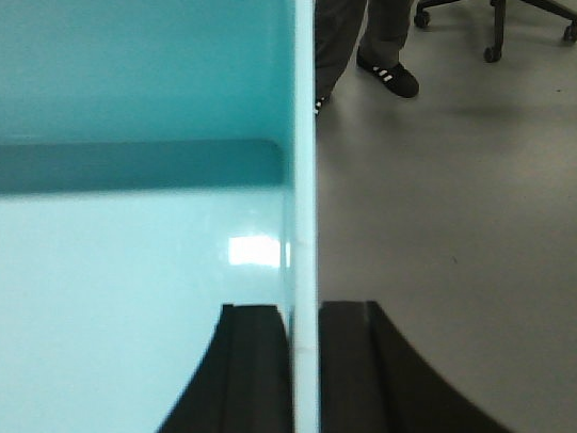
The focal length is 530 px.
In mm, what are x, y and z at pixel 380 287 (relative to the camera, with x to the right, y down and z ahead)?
(234, 181, 1354)

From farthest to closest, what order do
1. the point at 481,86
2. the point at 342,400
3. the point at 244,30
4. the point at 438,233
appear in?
the point at 481,86
the point at 438,233
the point at 244,30
the point at 342,400

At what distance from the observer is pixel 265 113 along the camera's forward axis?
232 mm

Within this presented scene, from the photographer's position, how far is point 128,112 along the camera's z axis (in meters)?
0.224

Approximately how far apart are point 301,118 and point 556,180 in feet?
5.255

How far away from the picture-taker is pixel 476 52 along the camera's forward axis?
73.97 inches

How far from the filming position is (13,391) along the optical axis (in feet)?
0.654

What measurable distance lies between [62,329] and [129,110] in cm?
9.2

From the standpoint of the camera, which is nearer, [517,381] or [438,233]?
[517,381]

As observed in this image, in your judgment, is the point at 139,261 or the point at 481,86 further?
the point at 481,86

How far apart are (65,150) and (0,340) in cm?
8.7

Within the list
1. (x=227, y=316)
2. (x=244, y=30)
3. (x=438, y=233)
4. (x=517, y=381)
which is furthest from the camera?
(x=438, y=233)

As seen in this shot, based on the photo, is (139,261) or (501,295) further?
(501,295)

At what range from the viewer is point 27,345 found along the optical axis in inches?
8.10

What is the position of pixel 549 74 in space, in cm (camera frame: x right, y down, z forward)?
(89.4, -48.9, 179.1)

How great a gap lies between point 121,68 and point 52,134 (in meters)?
0.060

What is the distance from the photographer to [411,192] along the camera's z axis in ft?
5.001

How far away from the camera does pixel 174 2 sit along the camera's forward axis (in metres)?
0.190

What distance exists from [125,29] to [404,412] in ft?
0.563

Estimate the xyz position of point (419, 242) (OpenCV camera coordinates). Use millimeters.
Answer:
(354, 70, 1425)

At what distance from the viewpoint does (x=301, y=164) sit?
119 mm

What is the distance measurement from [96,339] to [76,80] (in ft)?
0.334

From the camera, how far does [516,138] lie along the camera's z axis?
162.7cm
